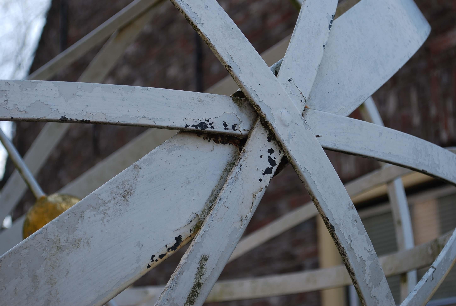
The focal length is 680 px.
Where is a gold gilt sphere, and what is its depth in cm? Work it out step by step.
Location: (46, 211)
Opposite edges: (22, 228), (71, 195)
Size in pixels = √((71 - 22)² + (228 - 195)²) = 59 px
Physical size ≈ 7.5 cm
Depth = focal length · physical size / size in pixels = 680 · 7.5 / 59 = 86.4 cm
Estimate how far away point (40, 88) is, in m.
0.65
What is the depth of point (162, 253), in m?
0.67
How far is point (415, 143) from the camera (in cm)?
75.6
